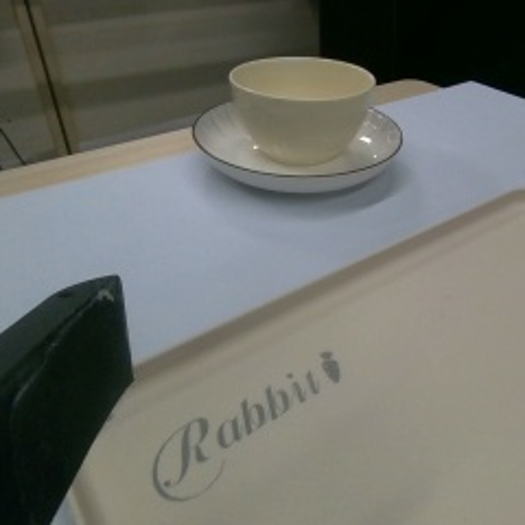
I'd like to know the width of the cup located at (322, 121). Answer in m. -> 0.102
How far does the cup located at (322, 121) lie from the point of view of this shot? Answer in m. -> 0.359
